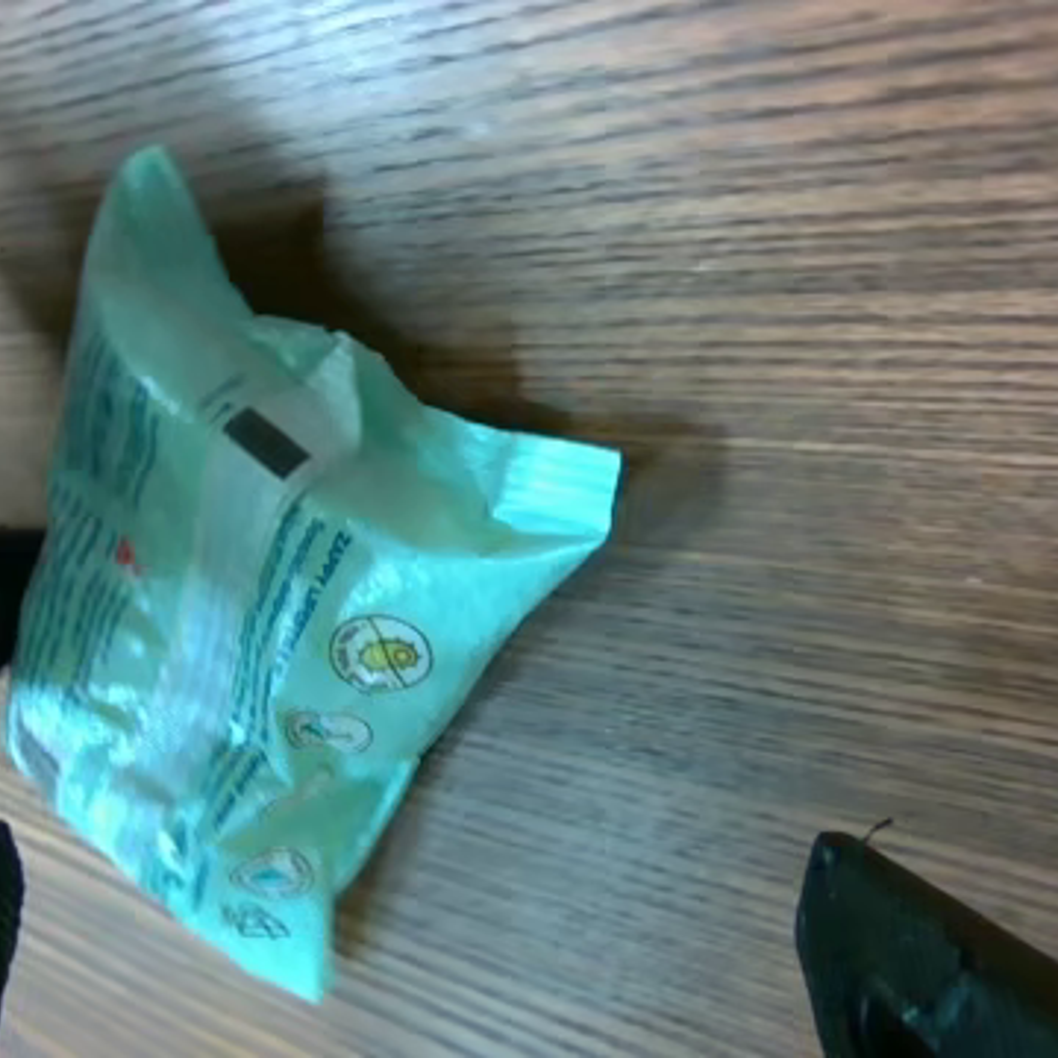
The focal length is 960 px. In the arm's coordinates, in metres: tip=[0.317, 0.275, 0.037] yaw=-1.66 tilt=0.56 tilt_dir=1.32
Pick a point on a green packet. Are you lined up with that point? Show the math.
Green packet: at (310, 533)
Where the gripper would land: (589, 680)
Error right in the image ≈ -0.023 m
Error up in the image ≈ 0.027 m
Image right, in the arm's axes = (cos(yaw), sin(yaw)) = (cos(-1.66), sin(-1.66)) = (-0.089, -0.996)
Image up, in the arm's axes = (-sin(yaw), cos(yaw)) = (0.996, -0.089)
Move = error right × image right + error up × image up = -0.023 × (-0.089, -0.996) + 0.027 × (0.996, -0.089) = (0.029, 0.021) m
Target = tip + move = (0.317, 0.275) + (0.029, 0.021) = (0.346, 0.296) m
Length of the move = √(0.029² + 0.021²) = 0.036 m
Lined up (within 0.02 m)? 0.036 ≥ 0.02, so no
